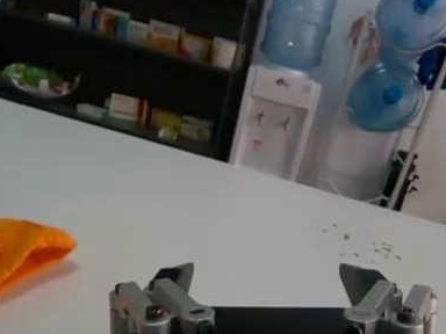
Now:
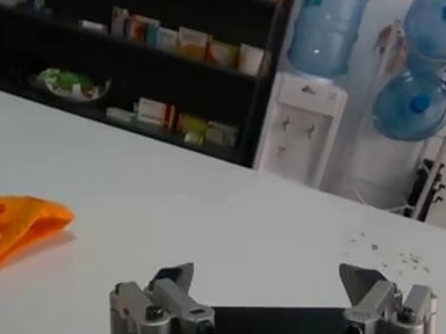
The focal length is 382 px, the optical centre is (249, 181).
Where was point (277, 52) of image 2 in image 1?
[250, 45]
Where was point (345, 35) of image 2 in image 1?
[318, 27]
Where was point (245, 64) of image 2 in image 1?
[218, 57]
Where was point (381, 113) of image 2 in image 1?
[355, 104]
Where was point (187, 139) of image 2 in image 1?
[161, 135]
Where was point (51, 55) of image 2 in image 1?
[16, 49]
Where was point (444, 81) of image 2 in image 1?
[415, 72]
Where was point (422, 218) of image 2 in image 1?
[397, 208]
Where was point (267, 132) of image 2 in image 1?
[242, 126]
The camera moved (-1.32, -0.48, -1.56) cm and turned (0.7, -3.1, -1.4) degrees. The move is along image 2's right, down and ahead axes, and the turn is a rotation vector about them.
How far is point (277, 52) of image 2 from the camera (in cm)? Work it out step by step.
In image 1: (250, 45)
Lens distortion: small
Corrected for the turn = (250, 45) rotated by (-0.7, 3.1, 1.4) degrees = (274, 50)
Disparity in x = 274 - 277 = -3 px, too small to triangulate
Depth by eye ≈ 175.6 cm
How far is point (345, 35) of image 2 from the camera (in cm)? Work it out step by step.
In image 1: (318, 27)
Lens distortion: small
Corrected for the turn = (318, 27) rotated by (-0.7, 3.1, 1.4) degrees = (343, 33)
Disparity in x = 343 - 345 = -2 px, too small to triangulate
Depth by eye ≈ 149.1 cm
